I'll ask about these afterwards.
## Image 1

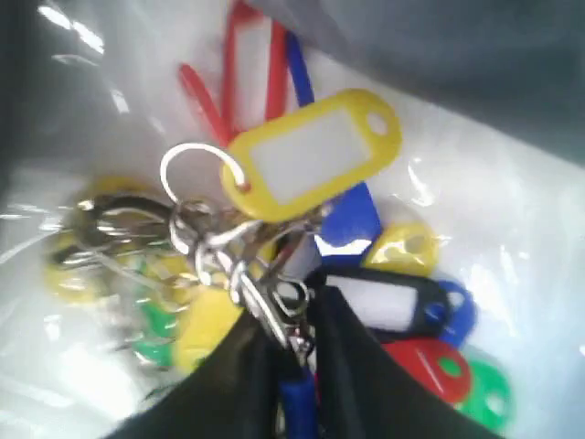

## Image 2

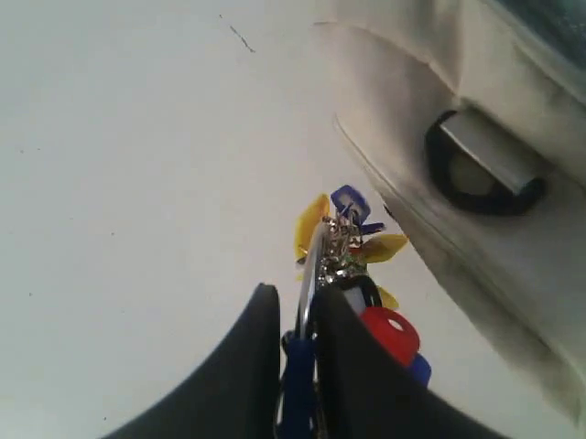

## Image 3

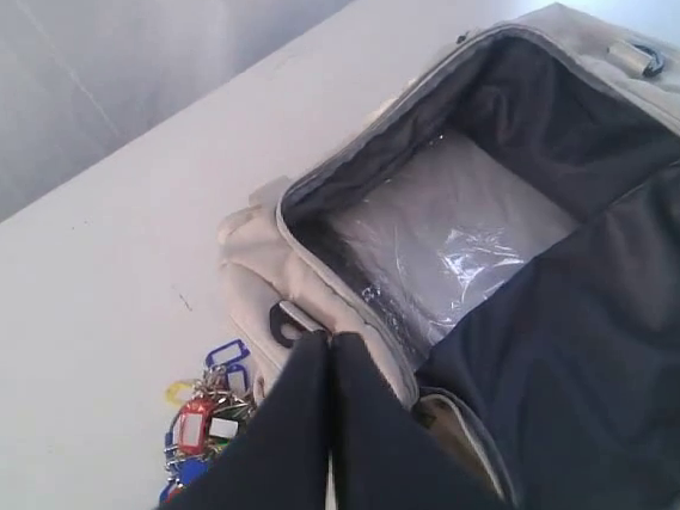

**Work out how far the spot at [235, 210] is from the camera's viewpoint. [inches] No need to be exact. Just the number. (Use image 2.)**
14

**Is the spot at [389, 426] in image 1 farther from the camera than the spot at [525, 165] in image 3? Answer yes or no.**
no

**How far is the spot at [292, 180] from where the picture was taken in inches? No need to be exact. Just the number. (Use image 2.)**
13

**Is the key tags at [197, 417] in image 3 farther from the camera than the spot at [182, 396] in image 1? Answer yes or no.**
yes

